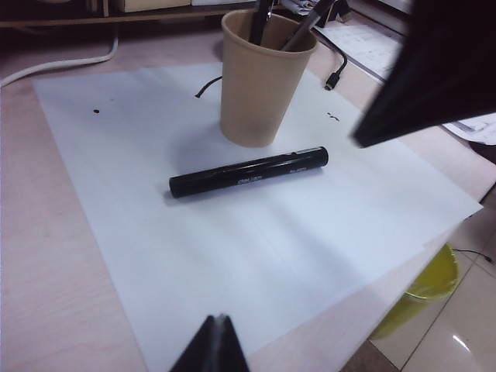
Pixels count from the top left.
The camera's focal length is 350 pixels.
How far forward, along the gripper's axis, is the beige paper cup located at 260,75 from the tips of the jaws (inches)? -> Approximately 8 in
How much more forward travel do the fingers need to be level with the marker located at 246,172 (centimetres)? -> Approximately 18 cm
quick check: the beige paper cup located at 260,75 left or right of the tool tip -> Right
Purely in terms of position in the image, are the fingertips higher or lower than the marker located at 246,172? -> Lower
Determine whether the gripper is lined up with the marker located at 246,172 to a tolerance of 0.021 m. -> Nope
